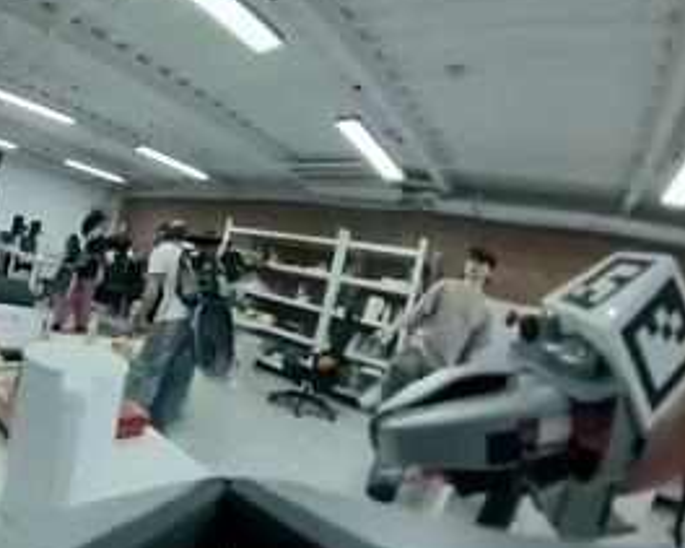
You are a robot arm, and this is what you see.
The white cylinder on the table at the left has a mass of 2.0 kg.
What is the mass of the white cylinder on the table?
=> 2.0 kg
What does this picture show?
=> It shows a workshop-like room with several people, shelving and ceiling lights, with a gripper device in the foreground.
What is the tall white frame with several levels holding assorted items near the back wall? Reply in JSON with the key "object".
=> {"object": "shelving unit"}
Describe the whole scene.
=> This is a tilted view of a large indoor workspace lit by long ceiling lights. A few people are standing or sitting around the room, one of them wearing a backpack, with an office chair nearby. A grey gripper-like device with black-and-white square markers fills the right foreground, and a white cylinder stands on a table at the left.
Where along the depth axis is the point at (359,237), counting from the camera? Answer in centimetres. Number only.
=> 498
